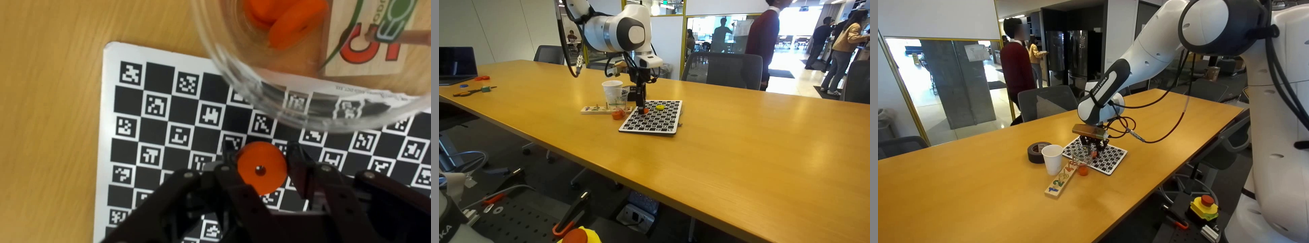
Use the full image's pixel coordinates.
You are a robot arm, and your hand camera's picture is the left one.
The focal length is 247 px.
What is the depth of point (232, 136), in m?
0.186
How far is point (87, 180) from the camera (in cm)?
21.0
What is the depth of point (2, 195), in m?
0.215
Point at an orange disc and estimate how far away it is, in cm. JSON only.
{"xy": [266, 179], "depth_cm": 16.4}
